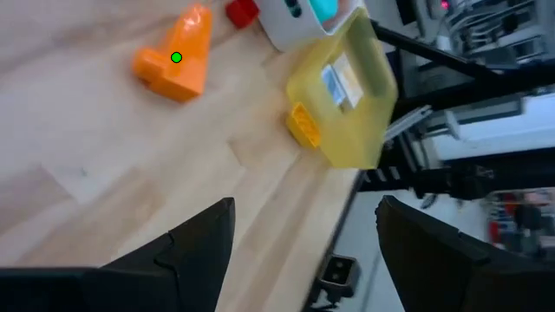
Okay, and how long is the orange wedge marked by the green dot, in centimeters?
close to 7.8 cm
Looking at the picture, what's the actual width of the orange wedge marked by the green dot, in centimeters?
5.5 cm wide.
